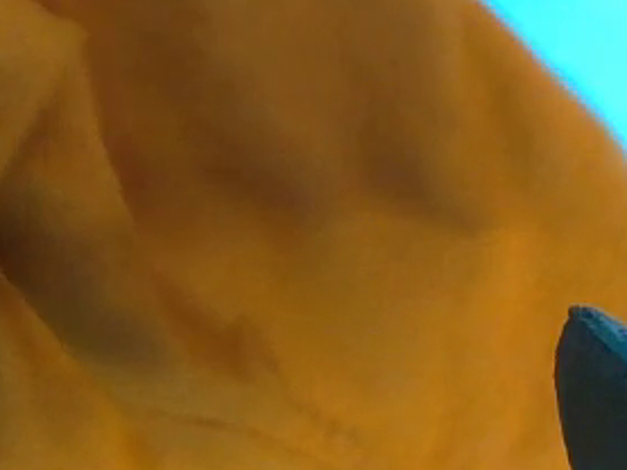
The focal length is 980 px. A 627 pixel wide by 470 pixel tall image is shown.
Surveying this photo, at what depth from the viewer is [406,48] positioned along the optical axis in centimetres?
14.0

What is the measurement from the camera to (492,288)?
0.554ft

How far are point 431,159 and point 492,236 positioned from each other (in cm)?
2.0

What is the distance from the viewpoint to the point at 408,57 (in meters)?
0.141

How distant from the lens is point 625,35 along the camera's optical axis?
6.31 inches

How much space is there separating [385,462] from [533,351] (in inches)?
1.32

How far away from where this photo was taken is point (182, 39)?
0.130 m

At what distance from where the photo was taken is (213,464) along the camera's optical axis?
16.7cm

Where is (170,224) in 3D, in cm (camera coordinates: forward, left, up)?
(14.5, 2.1, 0.2)

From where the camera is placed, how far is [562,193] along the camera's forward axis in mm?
167

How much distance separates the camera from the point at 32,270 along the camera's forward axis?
0.450 feet

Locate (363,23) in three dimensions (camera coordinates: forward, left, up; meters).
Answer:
(0.137, -0.007, 0.030)

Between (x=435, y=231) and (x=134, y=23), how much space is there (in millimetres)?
60

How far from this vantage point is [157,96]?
13.4 centimetres

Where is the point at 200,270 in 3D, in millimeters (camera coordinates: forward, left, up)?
(150, 17, -5)

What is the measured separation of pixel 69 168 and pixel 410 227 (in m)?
0.056
